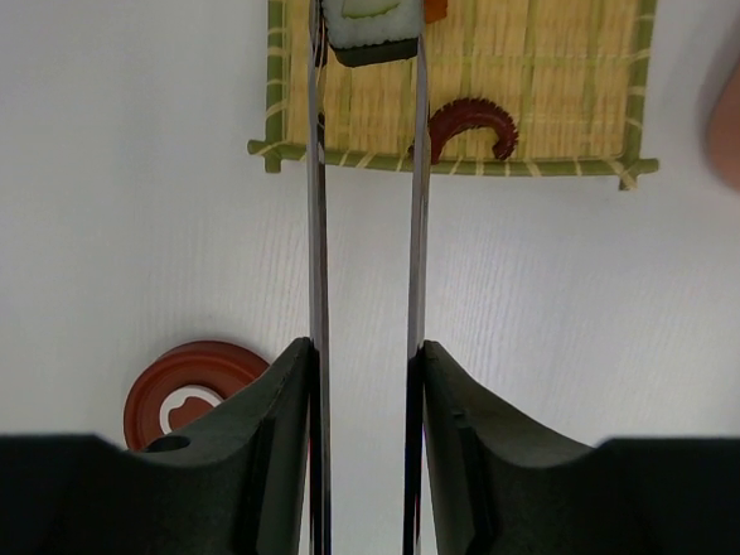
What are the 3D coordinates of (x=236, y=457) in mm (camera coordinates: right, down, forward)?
(-17, 23, 63)

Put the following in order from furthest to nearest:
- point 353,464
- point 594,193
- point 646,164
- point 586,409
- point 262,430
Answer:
point 353,464, point 586,409, point 594,193, point 646,164, point 262,430

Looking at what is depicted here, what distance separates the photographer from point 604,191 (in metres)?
0.289

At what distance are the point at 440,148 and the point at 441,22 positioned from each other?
0.233 feet

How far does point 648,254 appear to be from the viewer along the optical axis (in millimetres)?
293

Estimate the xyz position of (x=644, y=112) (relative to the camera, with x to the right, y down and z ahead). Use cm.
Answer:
(15.8, -9.5, 28.0)

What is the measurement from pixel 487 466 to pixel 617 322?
274 mm

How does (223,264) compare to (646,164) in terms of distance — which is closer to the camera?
(646,164)

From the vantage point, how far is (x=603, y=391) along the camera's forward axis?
12.18 inches

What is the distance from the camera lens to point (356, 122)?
287 millimetres

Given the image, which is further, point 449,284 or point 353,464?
point 353,464

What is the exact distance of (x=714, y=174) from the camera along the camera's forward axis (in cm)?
28.2

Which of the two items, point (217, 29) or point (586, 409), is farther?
point (586, 409)

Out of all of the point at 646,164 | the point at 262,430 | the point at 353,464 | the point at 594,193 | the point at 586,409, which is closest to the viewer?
the point at 262,430

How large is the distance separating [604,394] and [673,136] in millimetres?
161

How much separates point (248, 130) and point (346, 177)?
0.065m

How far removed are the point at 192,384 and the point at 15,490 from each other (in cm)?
30.6

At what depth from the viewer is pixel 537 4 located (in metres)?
0.272

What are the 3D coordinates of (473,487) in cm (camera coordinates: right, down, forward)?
(1.6, 3.2, 7.3)

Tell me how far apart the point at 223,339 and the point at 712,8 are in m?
0.347

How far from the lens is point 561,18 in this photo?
0.272 meters

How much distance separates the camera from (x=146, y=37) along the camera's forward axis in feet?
0.969

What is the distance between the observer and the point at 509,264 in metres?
0.301
